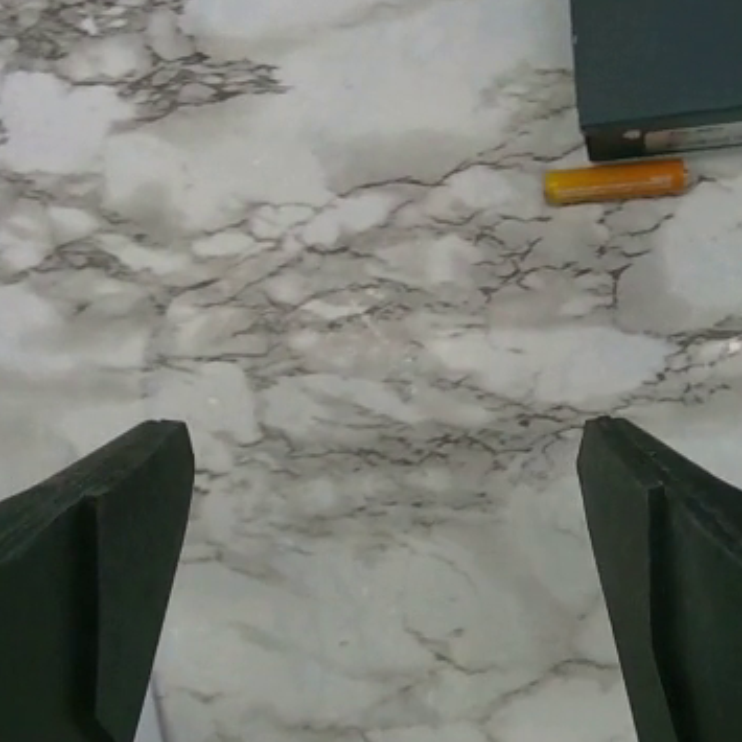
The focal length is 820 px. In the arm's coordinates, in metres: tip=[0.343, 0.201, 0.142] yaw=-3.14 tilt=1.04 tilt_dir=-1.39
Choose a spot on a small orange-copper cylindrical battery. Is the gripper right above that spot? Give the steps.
Small orange-copper cylindrical battery: at (605, 182)
Where the gripper would land: (507, 445)
Error right in the picture ≈ 0.035 m
Error up in the picture ≈ 0.080 m
Picture right, in the arm's axes = (cos(yaw), sin(yaw)) = (cos(-3.14), sin(-3.14)) = (-1.000, -0.002)
Picture up, in the arm's axes = (-sin(yaw), cos(yaw)) = (0.002, -1.000)
Move = error right · picture right + error up · picture up = 0.035 · (-1.000, -0.002) + 0.080 · (0.002, -1.000) = (-0.035, -0.080) m
Goal = tip + move = (0.343, 0.201) + (-0.035, -0.080) = (0.308, 0.121) m
Length of the move = √((-0.035)² + (-0.080)²) = 0.087 m
Lined up (within 0.02 m)? 0.087 ≥ 0.02, so no
